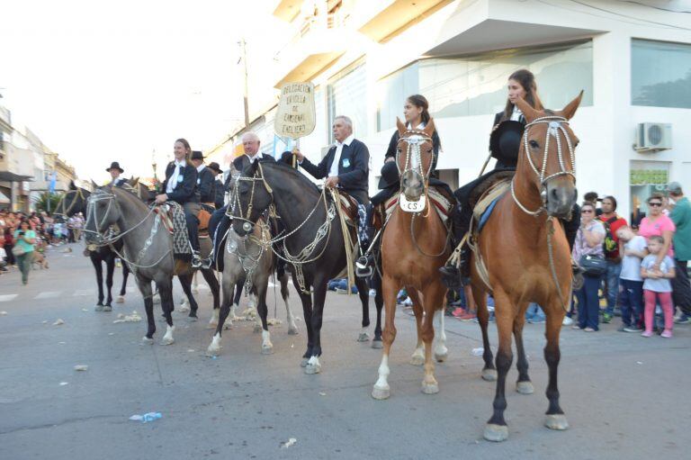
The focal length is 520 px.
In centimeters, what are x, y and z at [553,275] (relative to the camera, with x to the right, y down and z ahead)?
(177, 38, 443)

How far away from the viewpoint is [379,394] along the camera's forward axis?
540 cm

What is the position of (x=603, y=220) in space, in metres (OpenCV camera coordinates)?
(4.69, -0.18, 9.49)

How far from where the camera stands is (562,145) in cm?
391

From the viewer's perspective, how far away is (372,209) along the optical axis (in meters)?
6.64

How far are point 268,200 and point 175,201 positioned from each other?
3.17 meters

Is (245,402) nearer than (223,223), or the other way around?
(245,402)

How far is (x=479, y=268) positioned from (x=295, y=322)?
16.8 feet

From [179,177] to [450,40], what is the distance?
9.68 m

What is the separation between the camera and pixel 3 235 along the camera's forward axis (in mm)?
20750

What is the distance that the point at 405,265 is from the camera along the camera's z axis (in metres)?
5.49

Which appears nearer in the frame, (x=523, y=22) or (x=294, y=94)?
(x=294, y=94)

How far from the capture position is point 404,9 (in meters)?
16.7

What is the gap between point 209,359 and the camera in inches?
282

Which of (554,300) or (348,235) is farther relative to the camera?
(348,235)

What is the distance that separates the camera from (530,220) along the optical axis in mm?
4367

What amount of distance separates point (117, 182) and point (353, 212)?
6.28m

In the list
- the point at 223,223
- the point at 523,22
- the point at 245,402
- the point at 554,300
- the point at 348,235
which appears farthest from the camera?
the point at 523,22

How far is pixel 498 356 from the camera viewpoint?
4.54 meters

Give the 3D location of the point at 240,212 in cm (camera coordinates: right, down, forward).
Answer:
(-131, -21, 654)

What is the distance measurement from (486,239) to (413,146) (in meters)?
1.13

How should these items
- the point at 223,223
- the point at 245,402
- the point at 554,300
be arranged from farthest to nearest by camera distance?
the point at 223,223 → the point at 245,402 → the point at 554,300

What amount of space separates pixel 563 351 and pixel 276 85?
2531 cm
